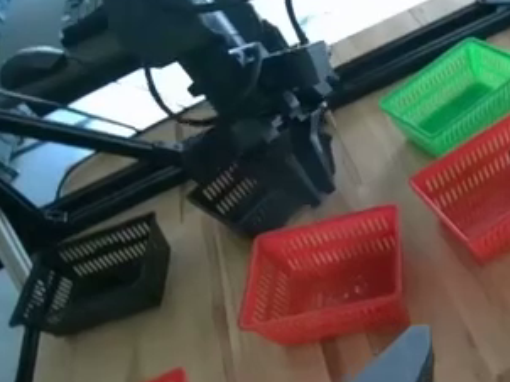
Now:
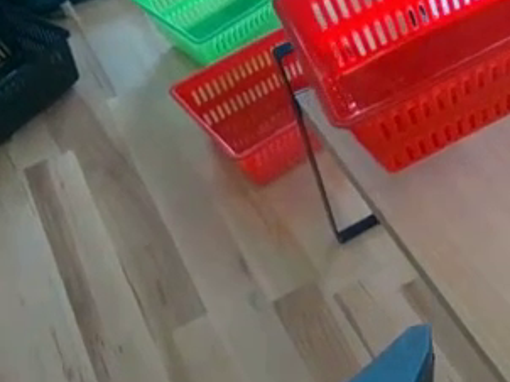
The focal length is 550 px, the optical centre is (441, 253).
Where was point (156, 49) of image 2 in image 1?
[395, 141]
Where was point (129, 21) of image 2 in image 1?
[374, 119]
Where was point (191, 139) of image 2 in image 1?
[424, 222]
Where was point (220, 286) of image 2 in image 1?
[449, 358]
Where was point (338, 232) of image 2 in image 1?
out of view
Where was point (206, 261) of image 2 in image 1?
[437, 334]
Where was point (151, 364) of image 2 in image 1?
out of view
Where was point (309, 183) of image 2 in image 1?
out of view
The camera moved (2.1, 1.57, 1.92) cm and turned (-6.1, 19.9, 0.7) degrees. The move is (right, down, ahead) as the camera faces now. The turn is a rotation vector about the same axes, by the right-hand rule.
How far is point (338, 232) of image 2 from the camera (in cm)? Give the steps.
In image 1: out of view, so can't triangulate
Depth ≈ 48.2 cm
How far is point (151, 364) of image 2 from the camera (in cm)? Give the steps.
In image 1: out of view, so can't triangulate
Depth ≈ 40.8 cm
